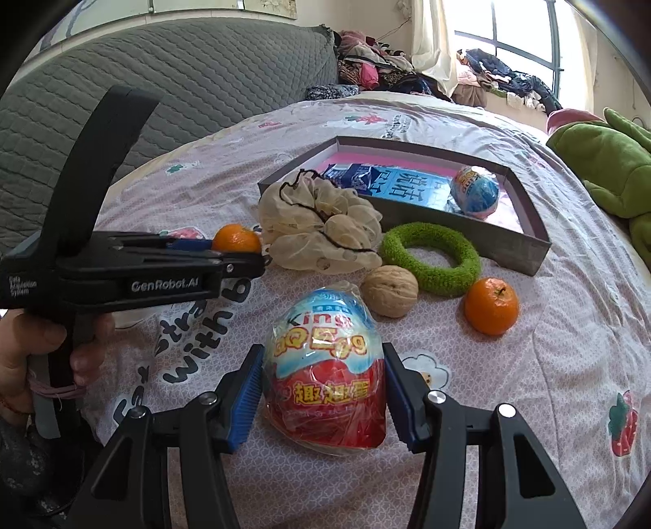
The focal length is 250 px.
1. Ranking the objects by how close they appear to the image's bottom edge, closest first, does the walnut rank above the toy egg @ (x=475, y=186)?
yes
2. Splitting the image down the middle and listing items per half, on which half's list, left or right, does the toy egg @ (x=475, y=186) appear?
right
